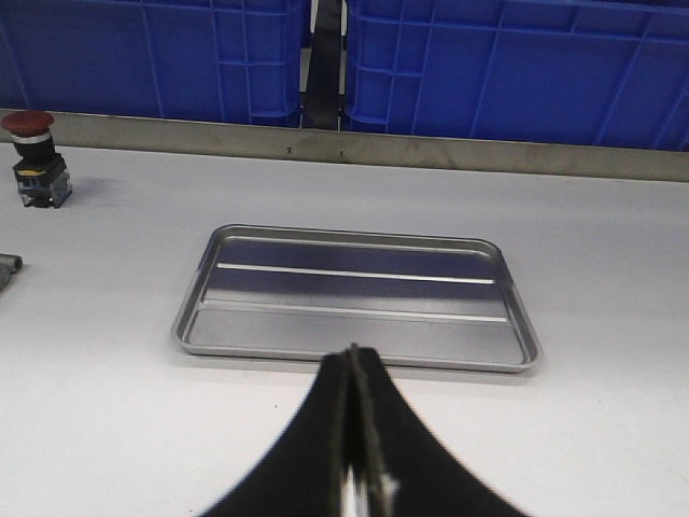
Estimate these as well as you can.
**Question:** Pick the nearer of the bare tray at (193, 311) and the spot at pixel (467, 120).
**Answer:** The bare tray at (193, 311)

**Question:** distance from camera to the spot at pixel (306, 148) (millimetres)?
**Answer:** 579 mm

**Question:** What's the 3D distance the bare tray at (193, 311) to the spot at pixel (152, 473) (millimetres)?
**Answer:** 118 mm

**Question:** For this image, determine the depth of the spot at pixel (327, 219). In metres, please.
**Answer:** 0.485 m

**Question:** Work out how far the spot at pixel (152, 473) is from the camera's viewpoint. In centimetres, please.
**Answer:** 26.8 cm

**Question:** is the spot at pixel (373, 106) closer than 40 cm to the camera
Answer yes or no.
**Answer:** No

